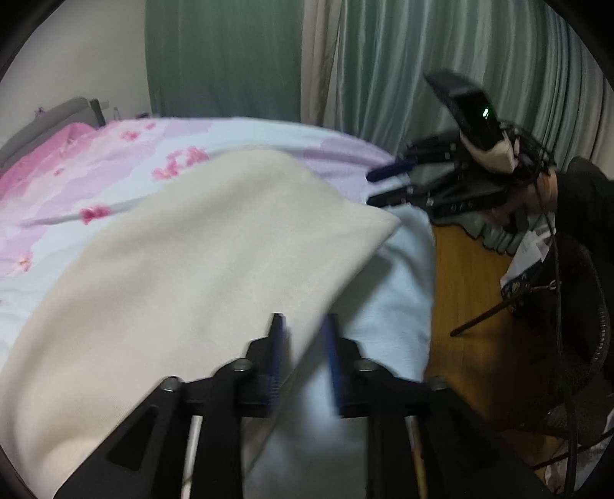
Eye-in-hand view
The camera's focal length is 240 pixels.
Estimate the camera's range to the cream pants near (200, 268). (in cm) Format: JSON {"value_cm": 16.9}
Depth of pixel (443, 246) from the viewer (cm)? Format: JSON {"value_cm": 108.8}
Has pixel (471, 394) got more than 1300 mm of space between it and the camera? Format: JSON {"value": false}
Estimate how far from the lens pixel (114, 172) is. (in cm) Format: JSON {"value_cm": 29.7}
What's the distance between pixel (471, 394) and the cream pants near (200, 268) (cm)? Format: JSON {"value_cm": 95.1}
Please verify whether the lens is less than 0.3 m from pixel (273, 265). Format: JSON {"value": true}
